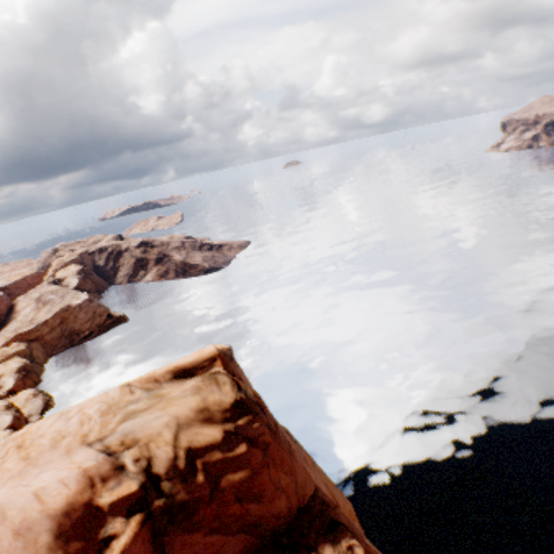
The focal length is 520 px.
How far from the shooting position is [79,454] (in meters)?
17.0

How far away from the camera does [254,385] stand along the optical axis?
2438 inches

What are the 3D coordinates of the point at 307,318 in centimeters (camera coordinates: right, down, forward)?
(415, 638, 7934)

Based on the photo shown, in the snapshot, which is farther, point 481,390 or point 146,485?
point 481,390

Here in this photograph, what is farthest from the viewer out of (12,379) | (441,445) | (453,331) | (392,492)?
(12,379)

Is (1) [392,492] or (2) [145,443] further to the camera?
(1) [392,492]

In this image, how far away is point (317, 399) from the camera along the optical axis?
56.5 meters

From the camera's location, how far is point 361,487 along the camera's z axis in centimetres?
4239

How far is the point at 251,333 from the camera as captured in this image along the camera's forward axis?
256 feet

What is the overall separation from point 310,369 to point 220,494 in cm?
4704

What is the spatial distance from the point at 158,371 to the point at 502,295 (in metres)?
62.2

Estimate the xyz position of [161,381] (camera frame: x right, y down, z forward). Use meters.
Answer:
(-4.81, 4.30, 21.25)

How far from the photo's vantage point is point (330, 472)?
147 ft

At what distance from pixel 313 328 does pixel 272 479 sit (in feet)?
187

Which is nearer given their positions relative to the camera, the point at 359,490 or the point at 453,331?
the point at 359,490

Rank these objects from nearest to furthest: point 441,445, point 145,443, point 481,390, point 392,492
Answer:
point 145,443 < point 392,492 < point 441,445 < point 481,390

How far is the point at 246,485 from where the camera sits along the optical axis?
693 inches

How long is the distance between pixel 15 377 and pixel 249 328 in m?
34.4

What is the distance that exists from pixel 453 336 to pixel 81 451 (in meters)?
54.6

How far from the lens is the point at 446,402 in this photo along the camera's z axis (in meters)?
51.6

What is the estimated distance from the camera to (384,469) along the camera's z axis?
44.0 m

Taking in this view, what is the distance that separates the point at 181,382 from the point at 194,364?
1338mm

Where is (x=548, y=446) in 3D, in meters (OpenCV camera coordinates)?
(20.85, 13.26, 43.30)
